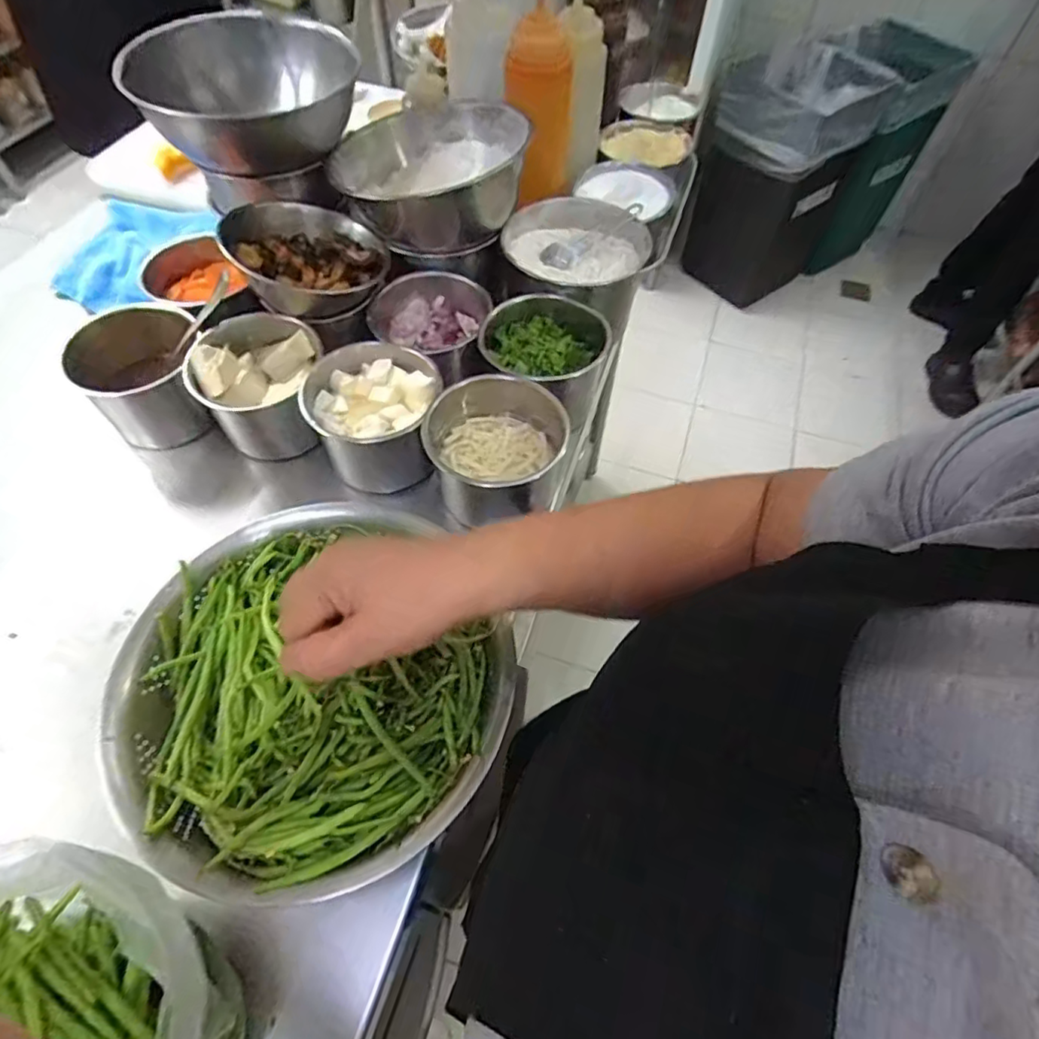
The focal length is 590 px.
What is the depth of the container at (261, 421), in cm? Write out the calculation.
Edges: (258, 312), (258, 461)
Real size ≈ 14.3 cm
Size in the image = 461 − 312 = 149 px
Depth = focal length × real size / size in the image = 590 × 14.3 / 149 = 56.6 cm
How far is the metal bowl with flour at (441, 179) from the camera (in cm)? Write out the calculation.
Edges: (327, 170), (521, 170)
Real size ≈ 20.0 cm
Size in the image = 521 − 327 = 194 px
Depth = focal length × real size / size in the image = 590 × 20.0 / 194 = 60.8 cm
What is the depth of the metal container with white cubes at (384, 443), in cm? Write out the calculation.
Edges: (369, 341), (369, 494)
Real size ≈ 14.2 cm
Size in the image = 494 − 341 = 153 px
Depth = focal length × real size / size in the image = 590 × 14.2 / 153 = 54.8 cm
